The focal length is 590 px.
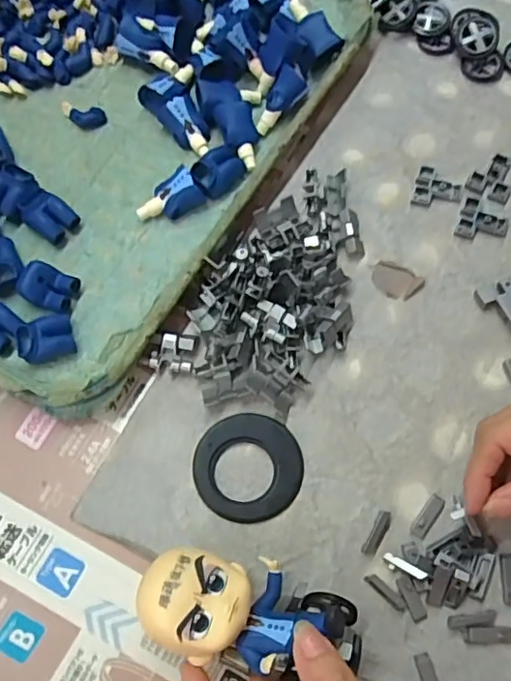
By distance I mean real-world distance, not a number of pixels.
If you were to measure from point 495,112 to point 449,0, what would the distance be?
0.291 ft

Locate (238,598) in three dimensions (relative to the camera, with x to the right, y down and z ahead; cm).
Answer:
(-0.6, 11.9, 25.6)

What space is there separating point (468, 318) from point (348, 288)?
0.07 meters

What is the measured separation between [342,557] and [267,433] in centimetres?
7.8

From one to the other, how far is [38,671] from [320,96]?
0.36 meters

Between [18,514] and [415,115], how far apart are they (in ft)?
1.12

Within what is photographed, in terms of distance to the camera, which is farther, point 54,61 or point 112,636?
point 54,61

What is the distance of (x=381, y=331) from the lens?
1.140 ft

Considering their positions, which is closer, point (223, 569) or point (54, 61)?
point (223, 569)

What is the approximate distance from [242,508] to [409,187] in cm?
22.4

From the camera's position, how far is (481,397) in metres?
0.33

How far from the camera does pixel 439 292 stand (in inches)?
13.96

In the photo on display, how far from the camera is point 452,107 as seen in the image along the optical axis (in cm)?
39.9

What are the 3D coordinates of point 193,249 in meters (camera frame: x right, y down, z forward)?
(-0.035, -0.050, 0.363)

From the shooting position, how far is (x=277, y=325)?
0.33m

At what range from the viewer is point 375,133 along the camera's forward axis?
1.294 feet

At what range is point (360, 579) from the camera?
297 mm

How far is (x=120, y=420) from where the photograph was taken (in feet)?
1.09

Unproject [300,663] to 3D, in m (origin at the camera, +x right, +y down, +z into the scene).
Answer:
(0.019, 0.134, 0.226)

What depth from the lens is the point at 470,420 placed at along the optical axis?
12.69 inches
